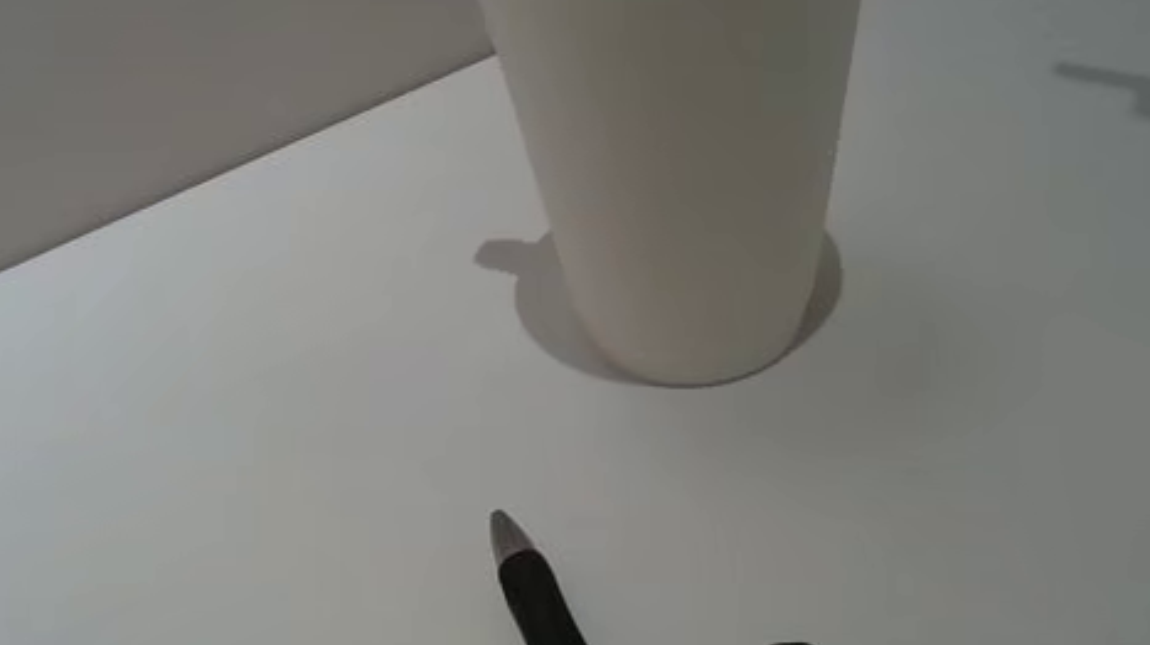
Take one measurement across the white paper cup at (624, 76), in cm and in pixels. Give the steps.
True size ~ 7.2 cm
Edge pixels: (499, 52), (837, 119)
Size in pixels = sqrt((837 - 499)**2 + (119 - 52)**2) = 345 px
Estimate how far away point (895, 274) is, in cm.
27.5
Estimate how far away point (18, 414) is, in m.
0.28
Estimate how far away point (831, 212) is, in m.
0.30
